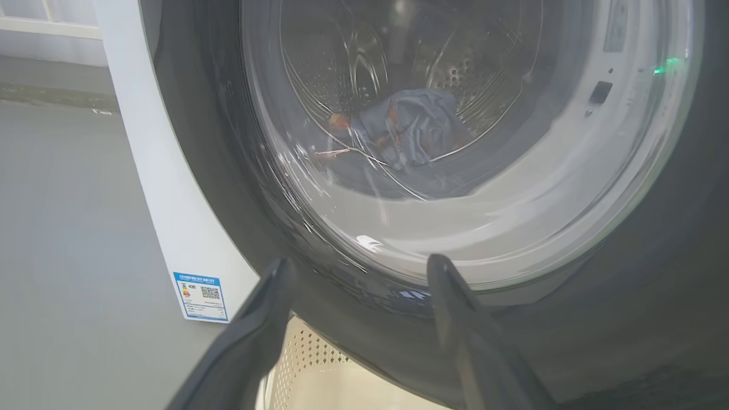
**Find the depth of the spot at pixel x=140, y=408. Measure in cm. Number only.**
43.8

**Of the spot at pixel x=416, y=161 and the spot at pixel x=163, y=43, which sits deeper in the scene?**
spot at pixel x=416, y=161

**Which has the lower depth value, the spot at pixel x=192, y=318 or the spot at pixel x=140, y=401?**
spot at pixel x=140, y=401

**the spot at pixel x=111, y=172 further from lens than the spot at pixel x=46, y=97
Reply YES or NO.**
NO

